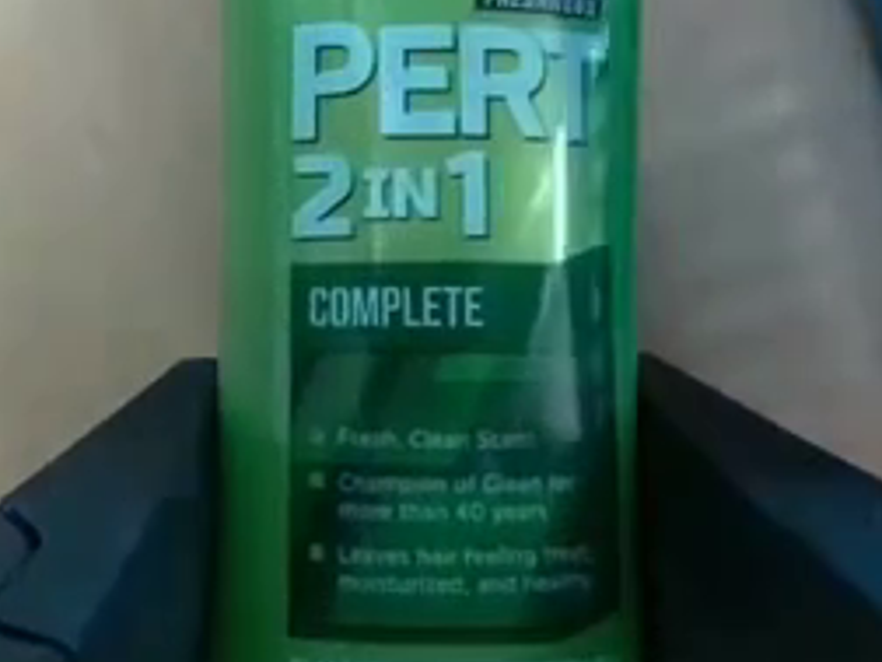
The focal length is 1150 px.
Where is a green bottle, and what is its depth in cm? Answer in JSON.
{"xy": [425, 635], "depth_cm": 7.9}
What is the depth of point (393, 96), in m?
0.082
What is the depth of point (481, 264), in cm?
8.1
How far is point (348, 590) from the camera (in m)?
0.080
